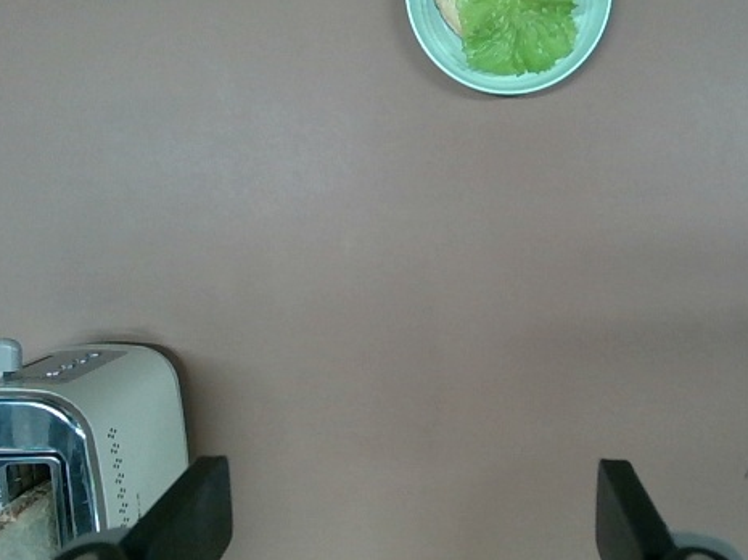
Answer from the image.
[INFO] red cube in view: 0
